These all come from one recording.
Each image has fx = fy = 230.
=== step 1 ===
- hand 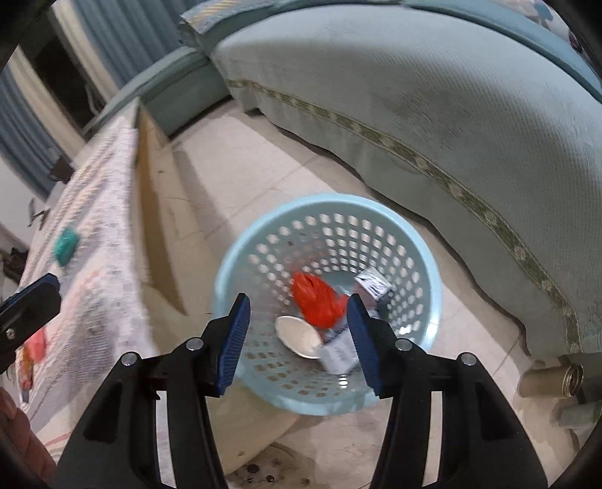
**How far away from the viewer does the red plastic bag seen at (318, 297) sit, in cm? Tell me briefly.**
Close to 39.5 cm.

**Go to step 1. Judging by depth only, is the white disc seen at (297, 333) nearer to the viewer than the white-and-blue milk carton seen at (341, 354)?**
No.

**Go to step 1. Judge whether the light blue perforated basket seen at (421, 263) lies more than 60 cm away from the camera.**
No.

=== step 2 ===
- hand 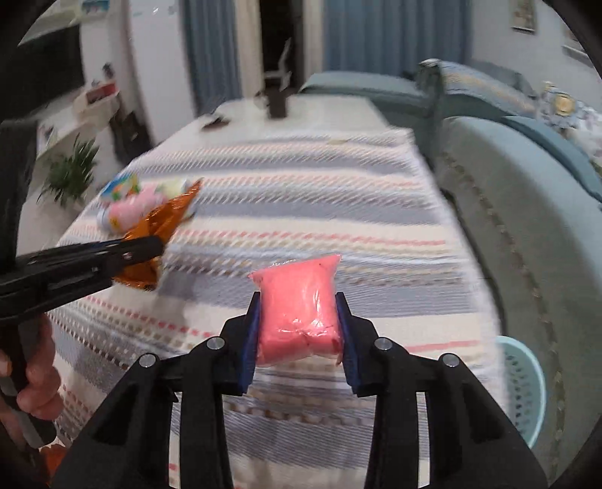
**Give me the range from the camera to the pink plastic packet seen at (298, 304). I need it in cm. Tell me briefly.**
Maybe 10.7 cm.

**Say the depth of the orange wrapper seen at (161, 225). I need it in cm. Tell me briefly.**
Roughly 15.9 cm.

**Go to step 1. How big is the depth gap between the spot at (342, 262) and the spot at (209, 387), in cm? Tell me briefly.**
That's about 36.1 cm.

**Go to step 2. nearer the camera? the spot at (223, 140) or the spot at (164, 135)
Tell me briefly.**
the spot at (223, 140)

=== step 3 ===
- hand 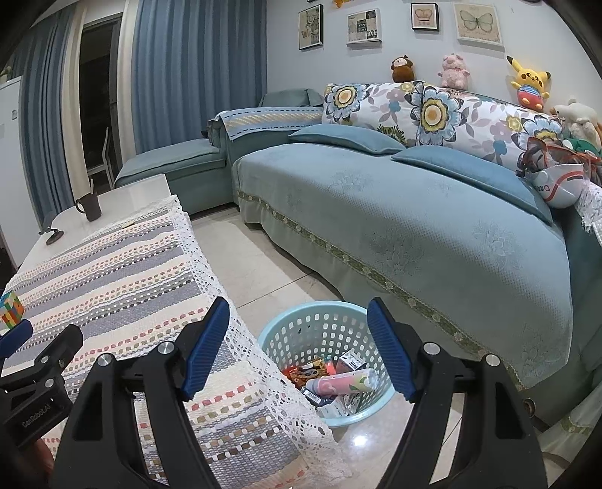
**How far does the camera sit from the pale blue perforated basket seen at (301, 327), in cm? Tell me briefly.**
About 48.7 cm from the camera.

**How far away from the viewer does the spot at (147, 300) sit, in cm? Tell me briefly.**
The depth is 28.4 cm.

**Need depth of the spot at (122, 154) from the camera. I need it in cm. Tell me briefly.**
162.8 cm or so.

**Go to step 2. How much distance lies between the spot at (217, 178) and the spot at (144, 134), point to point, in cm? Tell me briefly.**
Around 205.9 cm.

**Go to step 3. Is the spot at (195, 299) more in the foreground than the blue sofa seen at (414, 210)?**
Yes.

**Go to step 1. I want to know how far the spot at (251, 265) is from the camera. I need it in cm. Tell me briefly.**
Its depth is about 32.8 cm.

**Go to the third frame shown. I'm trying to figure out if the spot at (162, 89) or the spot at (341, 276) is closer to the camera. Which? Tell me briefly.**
I'd say the spot at (341, 276).

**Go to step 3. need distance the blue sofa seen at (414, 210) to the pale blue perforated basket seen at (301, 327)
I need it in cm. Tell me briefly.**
Estimated: 37.8 cm.

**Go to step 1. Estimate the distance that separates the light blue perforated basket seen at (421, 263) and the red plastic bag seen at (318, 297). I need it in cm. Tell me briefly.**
Around 20.2 cm.

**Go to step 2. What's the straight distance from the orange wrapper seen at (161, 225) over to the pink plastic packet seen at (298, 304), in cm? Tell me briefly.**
Approximately 12.8 cm.

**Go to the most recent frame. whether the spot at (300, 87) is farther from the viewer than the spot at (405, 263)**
Yes.

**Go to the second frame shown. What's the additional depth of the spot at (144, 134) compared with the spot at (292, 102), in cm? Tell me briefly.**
Looks like 81.9 cm.

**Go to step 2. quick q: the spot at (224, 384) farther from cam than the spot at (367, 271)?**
No.

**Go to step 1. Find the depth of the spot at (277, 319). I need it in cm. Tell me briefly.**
About 38.5 cm from the camera.

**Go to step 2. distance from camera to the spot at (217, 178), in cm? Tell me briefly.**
The depth is 35.9 cm.

